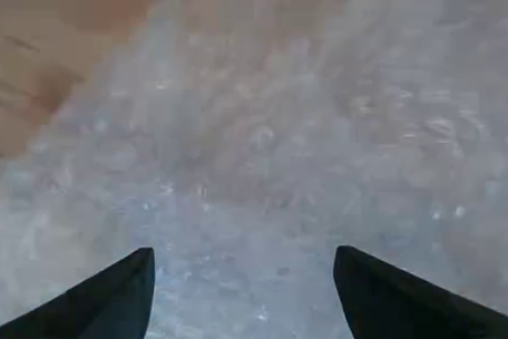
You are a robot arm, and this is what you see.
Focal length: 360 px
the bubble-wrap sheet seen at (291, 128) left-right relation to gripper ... right
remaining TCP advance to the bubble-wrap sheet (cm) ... 4
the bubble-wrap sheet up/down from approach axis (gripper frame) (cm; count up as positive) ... 3
